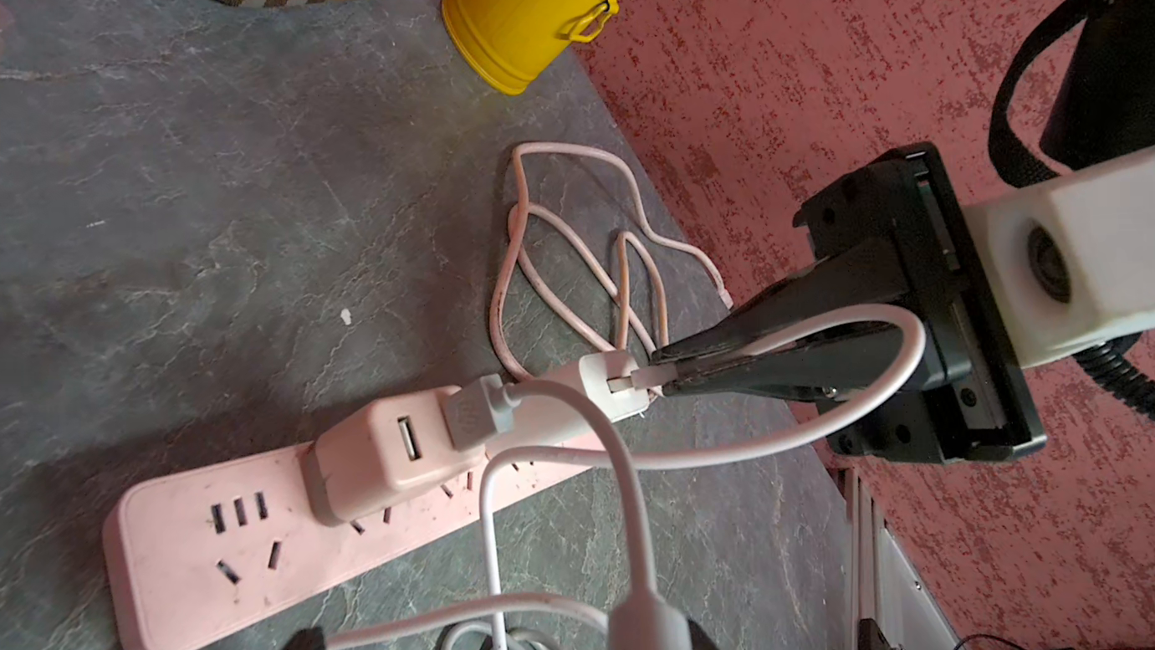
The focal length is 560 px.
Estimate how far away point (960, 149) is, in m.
0.537
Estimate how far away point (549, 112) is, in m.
0.502
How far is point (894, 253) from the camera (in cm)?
18.5
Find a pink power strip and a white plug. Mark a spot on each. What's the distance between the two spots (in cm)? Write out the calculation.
Pink power strip: at (219, 550), depth ≈ 16.0 cm
White plug: at (386, 455), depth ≈ 15.6 cm
Offset in the image plane ≈ 5.5 cm
Depth offset = 16.0 − 15.6 = 0.4 cm
Distance = √(offset in the image plane² + depth offset²) = √(5.5² + 0.4²) = 5.5 cm
